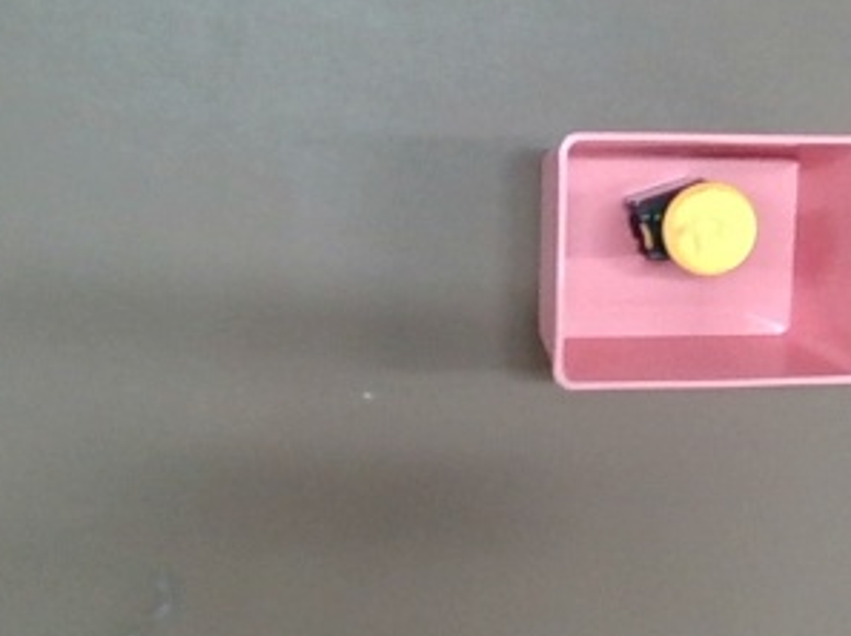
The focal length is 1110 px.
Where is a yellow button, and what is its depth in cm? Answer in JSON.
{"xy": [712, 227], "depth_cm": 45.9}
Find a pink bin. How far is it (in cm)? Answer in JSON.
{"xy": [623, 319], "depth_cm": 54.6}
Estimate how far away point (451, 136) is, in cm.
52.2
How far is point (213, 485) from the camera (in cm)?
53.5
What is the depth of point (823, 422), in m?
0.574
